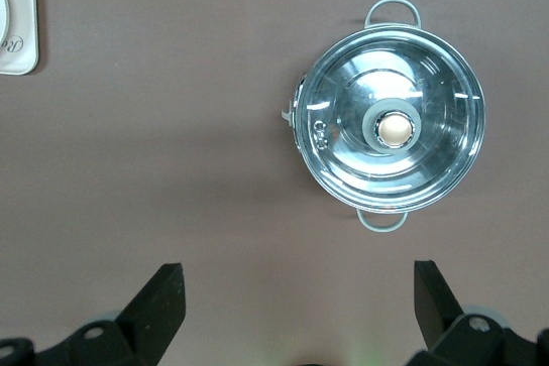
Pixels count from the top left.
Question: Where in the image can you see the lidded pot? Don't guess: give skip if it isn't shown.
Answer: (389,130)

